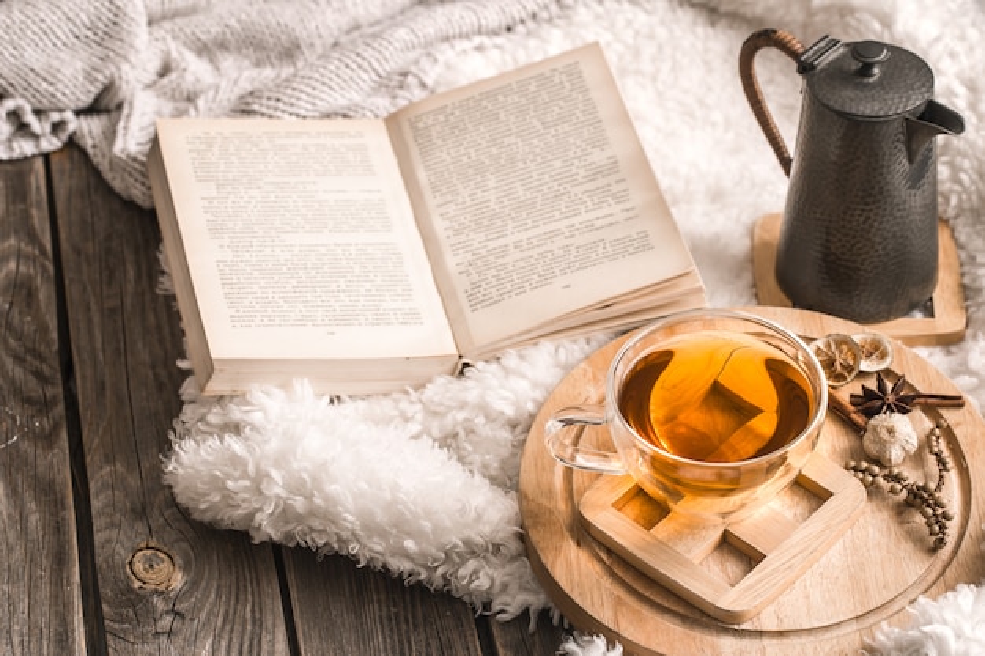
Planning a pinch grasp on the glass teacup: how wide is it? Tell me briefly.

Approximately 9.6 centimeters.

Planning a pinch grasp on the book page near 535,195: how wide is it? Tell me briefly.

Approximately 12.8 centimeters.

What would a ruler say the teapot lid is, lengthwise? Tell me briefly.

I'd put the teapot lid at 6.4 centimeters.

